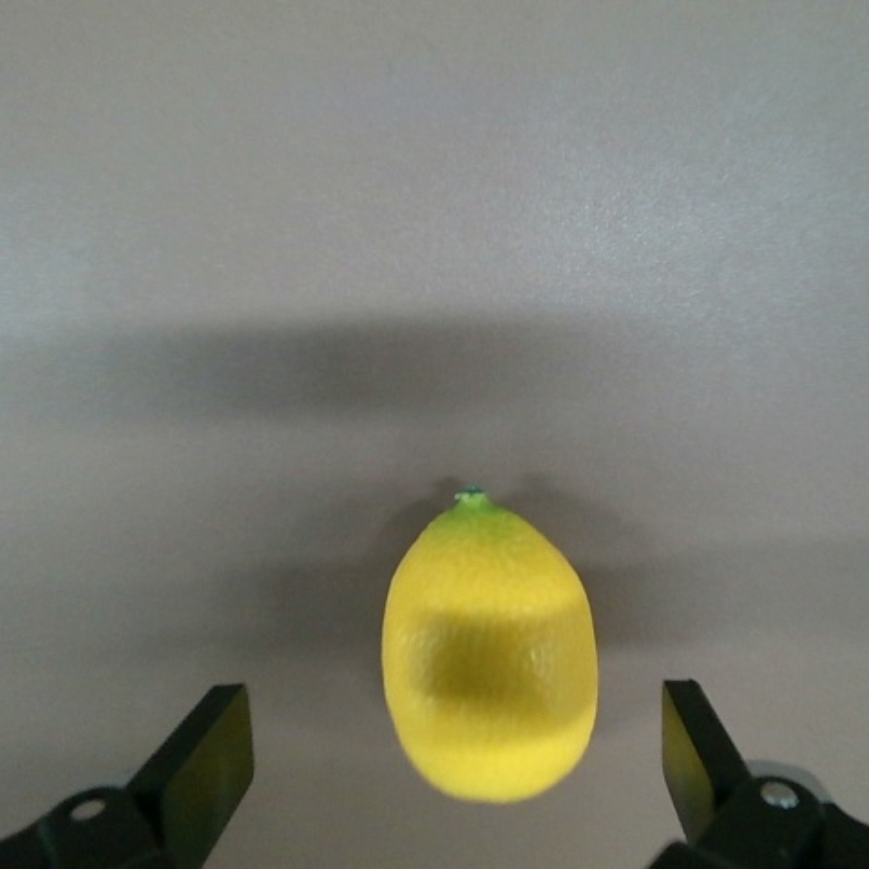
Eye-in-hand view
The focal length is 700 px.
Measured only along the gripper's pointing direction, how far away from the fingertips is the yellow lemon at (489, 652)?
1.6 centimeters
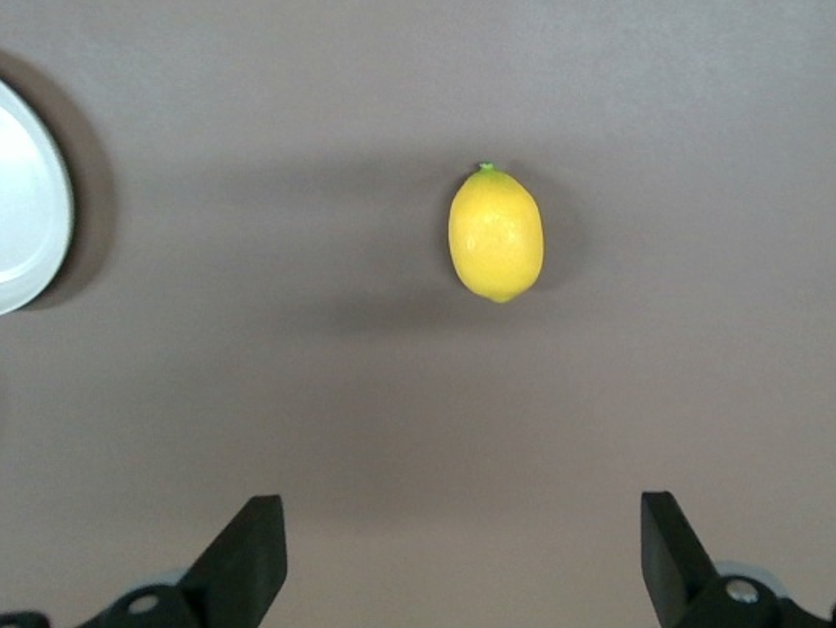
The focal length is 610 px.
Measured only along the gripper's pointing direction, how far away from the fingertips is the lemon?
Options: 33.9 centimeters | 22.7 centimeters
22.7 centimeters
